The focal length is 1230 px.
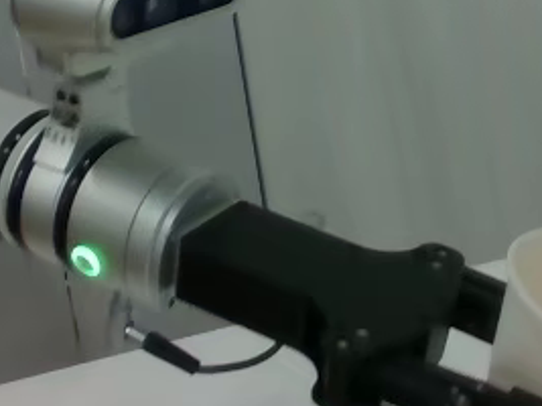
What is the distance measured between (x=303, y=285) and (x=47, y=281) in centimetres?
163.5

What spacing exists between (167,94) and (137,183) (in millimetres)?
1541

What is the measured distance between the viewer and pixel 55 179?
0.493 m

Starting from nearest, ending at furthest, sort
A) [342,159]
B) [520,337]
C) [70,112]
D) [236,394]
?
[520,337], [70,112], [236,394], [342,159]

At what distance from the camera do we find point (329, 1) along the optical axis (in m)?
1.578

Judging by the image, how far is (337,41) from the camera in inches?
62.57

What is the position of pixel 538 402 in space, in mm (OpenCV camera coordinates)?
(93, 69, 428)

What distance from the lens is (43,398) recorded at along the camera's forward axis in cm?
77.8

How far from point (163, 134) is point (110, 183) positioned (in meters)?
1.549

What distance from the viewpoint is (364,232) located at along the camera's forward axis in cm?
164.3

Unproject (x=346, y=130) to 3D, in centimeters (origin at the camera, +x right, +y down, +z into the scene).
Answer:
(10.0, -9.6, 162.9)

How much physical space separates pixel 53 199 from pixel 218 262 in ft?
0.238

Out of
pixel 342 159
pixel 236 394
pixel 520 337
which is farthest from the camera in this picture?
pixel 342 159

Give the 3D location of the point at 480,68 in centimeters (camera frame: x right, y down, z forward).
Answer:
(21.2, -13.7, 123.4)

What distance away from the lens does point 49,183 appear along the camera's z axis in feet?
1.618

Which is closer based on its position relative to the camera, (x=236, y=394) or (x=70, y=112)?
(x=70, y=112)

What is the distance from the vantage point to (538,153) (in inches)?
45.90

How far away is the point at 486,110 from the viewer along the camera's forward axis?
1.243 meters

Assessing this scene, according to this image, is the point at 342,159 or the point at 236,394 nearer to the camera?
the point at 236,394

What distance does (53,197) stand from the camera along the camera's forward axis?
492 millimetres

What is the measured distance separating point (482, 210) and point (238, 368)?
586 millimetres

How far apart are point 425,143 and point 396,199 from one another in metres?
0.133
